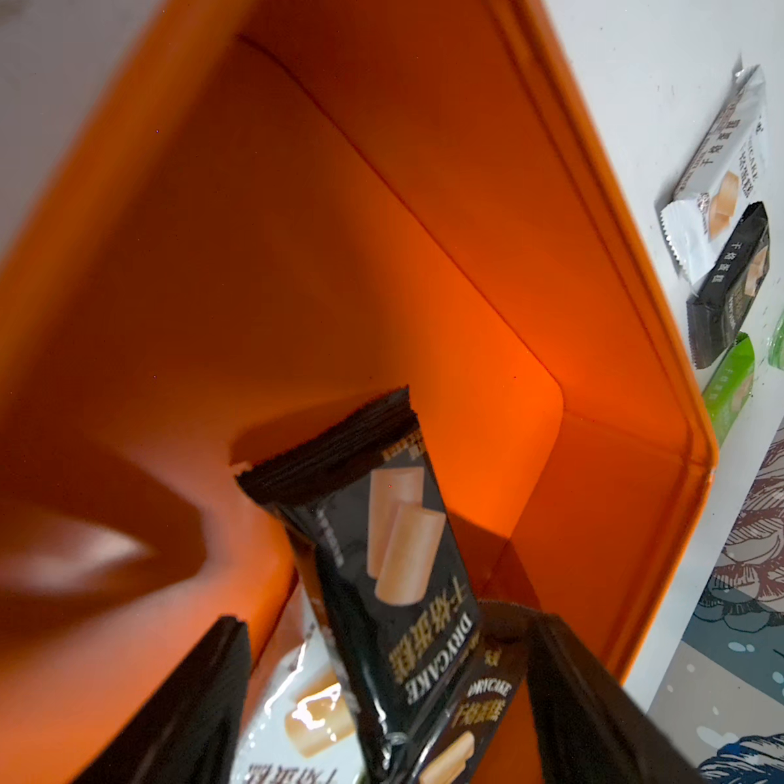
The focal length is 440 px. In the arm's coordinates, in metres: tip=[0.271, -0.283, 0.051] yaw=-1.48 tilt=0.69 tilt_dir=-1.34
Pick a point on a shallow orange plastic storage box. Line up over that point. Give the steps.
Shallow orange plastic storage box: at (329, 216)
Spot straight below the gripper: (367, 605)
Offset right in the picture ≈ 0.013 m (measured in the arm's xy plane; from this camera angle, the point appears left of the landing spot)
Offset up in the picture ≈ 0.078 m
Picture right, in the arm's axes = (cos(yaw), sin(yaw)) = (cos(-1.48), sin(-1.48)) = (0.091, -0.996)
Picture up, in the arm's axes = (-sin(yaw), cos(yaw)) = (0.996, 0.091)
Move = offset right * picture right + offset up * picture up = 0.013 * (0.091, -0.996) + 0.078 * (0.996, 0.091) = (0.079, -0.006) m
New position = tip + move = (0.271, -0.283) + (0.079, -0.006) = (0.350, -0.289) m
Distance to move = sqrt(0.079^2 + (-0.006)^2) = 0.079 m
Lined up already (within 0.02 m)? 0.079 >= 0.02, so no
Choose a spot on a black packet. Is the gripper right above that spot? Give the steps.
Black packet: at (351, 491)
Spot straight below the gripper: (367, 605)
Offset right in the picture ≈ 0.005 m (measured in the arm's xy plane; from this camera angle, the point appears left of the landing spot)
Offset up in the picture ≈ 0.022 m
Picture right, in the arm's axes = (cos(yaw), sin(yaw)) = (cos(-1.48), sin(-1.48)) = (0.091, -0.996)
Picture up, in the arm's axes = (-sin(yaw), cos(yaw)) = (0.996, 0.091)
Move = offset right * picture right + offset up * picture up = 0.005 * (0.091, -0.996) + 0.022 * (0.996, 0.091) = (0.022, -0.003) m
New position = tip + move = (0.271, -0.283) + (0.022, -0.003) = (0.293, -0.286) m
Distance to move = sqrt(0.022^2 + (-0.003)^2) = 0.022 m
Lined up (within 0.02 m)? 0.022 >= 0.02, so no
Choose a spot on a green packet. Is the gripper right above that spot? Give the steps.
Green packet: at (726, 393)
Spot straight below the gripper: (367, 605)
Offset right in the picture ≈ 0.311 m
Offset up in the picture ≈ -0.037 m (measured in the arm's xy plane; from this camera angle, the point appears above the landing spot)
Picture right, in the arm's axes = (cos(yaw), sin(yaw)) = (cos(-1.48), sin(-1.48)) = (0.091, -0.996)
Picture up, in the arm's axes = (-sin(yaw), cos(yaw)) = (0.996, 0.091)
Move = offset right * picture right + offset up * picture up = 0.311 * (0.091, -0.996) + (-0.037) * (0.996, 0.091) = (-0.009, -0.313) m
New position = tip + move = (0.271, -0.283) + (-0.009, -0.313) = (0.262, -0.596) m
Distance to move = sqrt((-0.009)^2 + (-0.313)^2) = 0.313 m
Lined up (within 0.02 m)? 0.313 >= 0.02, so no
